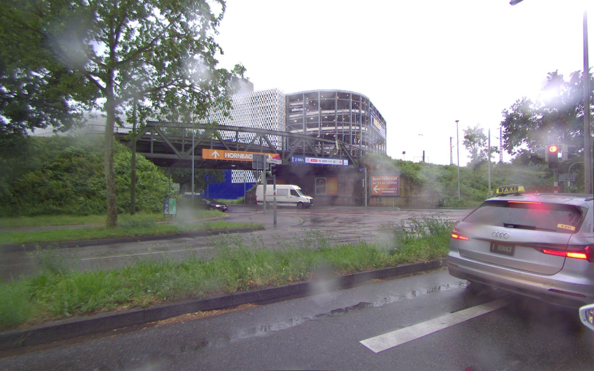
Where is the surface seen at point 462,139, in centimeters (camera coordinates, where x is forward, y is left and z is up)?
(4830, -2597, 729)

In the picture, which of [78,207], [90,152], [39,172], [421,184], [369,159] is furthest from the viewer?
[369,159]

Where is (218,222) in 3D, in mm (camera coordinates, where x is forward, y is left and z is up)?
(13318, 3519, -1452)

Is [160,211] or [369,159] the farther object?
[369,159]

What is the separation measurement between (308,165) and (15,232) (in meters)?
34.6

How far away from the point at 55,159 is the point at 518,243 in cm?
2813

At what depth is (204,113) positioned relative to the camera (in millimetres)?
13821

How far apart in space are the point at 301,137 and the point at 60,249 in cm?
3118

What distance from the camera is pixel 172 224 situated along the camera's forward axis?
12396 millimetres

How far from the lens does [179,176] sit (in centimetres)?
6308

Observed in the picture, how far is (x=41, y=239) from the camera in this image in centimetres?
923

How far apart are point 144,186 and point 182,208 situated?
3435 millimetres

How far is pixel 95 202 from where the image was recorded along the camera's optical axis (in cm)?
1990

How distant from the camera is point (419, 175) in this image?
39.2 m

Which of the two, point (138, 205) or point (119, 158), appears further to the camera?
point (119, 158)

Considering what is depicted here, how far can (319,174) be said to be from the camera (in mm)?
44150

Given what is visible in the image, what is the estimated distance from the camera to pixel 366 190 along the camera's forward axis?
4175 cm

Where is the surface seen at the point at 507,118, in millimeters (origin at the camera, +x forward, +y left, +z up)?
(55387, -37835, 12105)

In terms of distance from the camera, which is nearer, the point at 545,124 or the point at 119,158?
the point at 119,158

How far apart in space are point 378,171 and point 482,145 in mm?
18387

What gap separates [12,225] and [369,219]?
57.2 feet

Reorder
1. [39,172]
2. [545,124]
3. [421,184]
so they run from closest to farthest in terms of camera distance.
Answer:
[39,172] → [421,184] → [545,124]

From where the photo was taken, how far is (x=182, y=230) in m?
11.6
